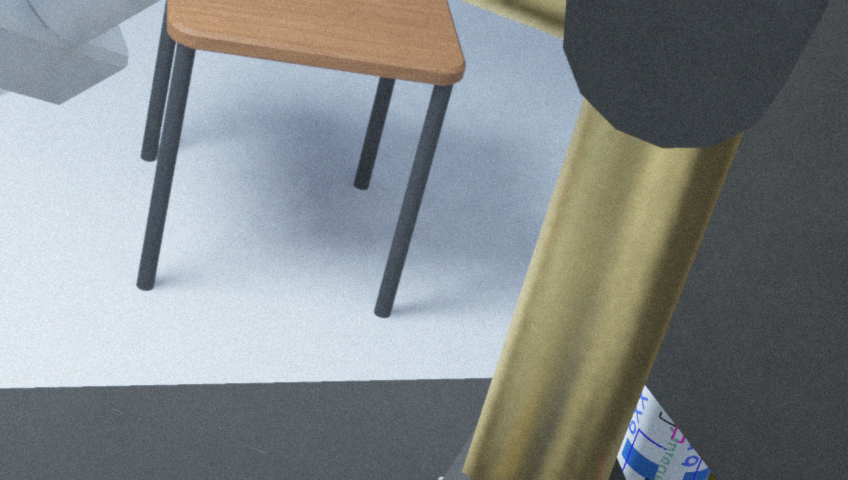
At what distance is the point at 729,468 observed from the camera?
911mm

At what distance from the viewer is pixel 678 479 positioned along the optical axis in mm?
1053

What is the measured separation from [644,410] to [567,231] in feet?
1.076

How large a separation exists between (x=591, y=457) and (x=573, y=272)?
0.104 metres

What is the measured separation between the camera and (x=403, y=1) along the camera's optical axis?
2.615m

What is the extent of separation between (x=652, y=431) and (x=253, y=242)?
5.941 ft

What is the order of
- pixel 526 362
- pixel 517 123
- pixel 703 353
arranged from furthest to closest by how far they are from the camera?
pixel 517 123 > pixel 703 353 > pixel 526 362

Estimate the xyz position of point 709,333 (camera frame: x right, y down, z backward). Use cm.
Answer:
(15.6, 5.1, -92.2)

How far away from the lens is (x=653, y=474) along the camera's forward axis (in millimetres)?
1054

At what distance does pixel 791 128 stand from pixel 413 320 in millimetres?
1889

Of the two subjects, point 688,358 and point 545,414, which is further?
point 688,358

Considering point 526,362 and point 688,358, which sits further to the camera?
point 688,358

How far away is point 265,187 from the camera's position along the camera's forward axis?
2.949 meters

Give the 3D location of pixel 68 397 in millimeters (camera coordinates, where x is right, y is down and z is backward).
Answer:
(-228, 101, -1084)

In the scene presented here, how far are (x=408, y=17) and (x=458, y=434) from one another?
150.4 centimetres

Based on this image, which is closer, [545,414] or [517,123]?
[545,414]

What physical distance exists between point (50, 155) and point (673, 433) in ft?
6.627

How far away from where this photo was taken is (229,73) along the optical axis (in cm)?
326.0

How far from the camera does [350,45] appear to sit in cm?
244.9

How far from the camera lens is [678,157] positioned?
2.321ft

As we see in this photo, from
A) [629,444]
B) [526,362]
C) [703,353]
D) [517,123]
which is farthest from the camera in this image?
[517,123]

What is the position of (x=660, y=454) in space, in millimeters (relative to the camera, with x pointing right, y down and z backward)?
(146, 133, -1046)

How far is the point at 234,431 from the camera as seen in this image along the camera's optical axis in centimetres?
109.4
